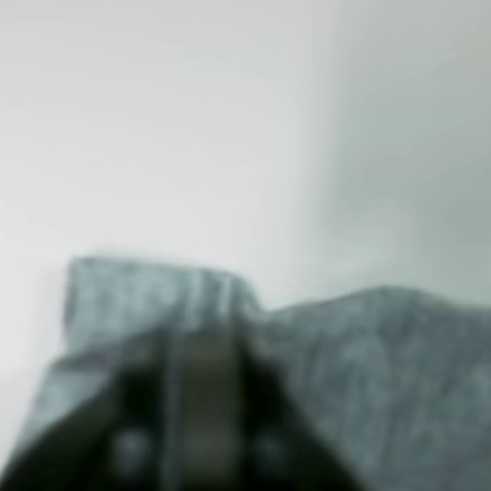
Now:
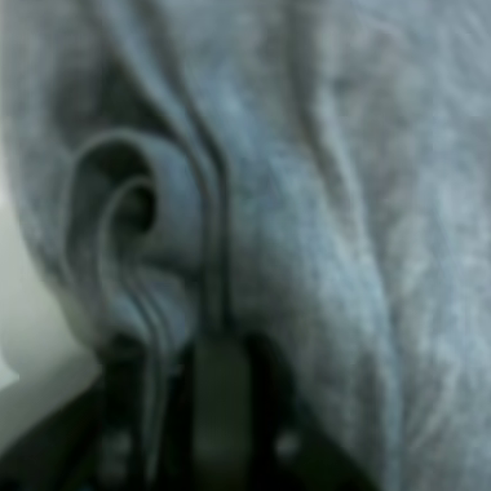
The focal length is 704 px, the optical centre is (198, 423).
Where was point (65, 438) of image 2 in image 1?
on the gripper
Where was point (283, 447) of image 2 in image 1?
on the gripper
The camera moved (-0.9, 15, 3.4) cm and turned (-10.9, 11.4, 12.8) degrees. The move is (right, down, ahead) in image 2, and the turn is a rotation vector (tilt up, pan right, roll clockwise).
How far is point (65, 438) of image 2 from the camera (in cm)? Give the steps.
Same point in image 1: it moves with the camera, so can't triangulate
Estimated depth ~ 9.5 cm
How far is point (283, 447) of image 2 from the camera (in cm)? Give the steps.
Same point in image 1: it moves with the camera, so can't triangulate
Estimated depth ~ 9.2 cm
